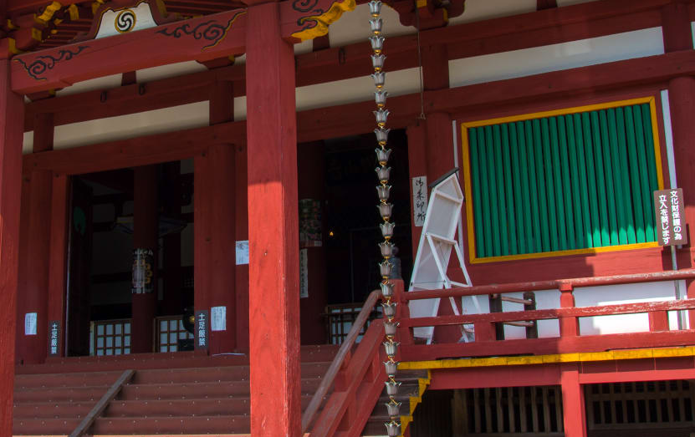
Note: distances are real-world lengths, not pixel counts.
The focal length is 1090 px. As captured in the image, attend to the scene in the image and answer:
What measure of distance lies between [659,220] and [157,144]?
5096mm

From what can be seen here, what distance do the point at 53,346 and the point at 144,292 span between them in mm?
1360

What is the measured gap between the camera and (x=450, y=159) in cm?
984

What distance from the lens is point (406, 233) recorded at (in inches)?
454

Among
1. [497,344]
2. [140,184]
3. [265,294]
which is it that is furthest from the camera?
[140,184]

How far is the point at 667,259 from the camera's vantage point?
9.10 meters

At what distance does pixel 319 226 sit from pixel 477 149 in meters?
2.43

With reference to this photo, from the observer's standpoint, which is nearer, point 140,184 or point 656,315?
point 656,315

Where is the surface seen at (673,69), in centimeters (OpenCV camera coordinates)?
(265, -123, 913)

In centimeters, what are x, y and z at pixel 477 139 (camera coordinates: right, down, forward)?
(114, -71, 985)

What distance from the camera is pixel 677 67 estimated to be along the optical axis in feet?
29.9

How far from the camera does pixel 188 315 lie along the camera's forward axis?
13.8m

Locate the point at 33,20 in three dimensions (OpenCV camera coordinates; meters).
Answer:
(-2.54, -1.60, 8.52)

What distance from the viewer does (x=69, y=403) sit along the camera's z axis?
9.78 metres

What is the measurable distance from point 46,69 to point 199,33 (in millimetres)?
1425

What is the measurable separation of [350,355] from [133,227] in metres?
5.29

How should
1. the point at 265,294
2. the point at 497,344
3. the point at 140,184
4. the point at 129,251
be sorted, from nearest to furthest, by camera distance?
the point at 265,294
the point at 497,344
the point at 140,184
the point at 129,251

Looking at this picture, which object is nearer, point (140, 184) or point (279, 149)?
point (279, 149)

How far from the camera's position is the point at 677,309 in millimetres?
7961

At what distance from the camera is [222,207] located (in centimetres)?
1089

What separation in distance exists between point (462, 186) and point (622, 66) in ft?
5.57

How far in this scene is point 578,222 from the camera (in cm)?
944
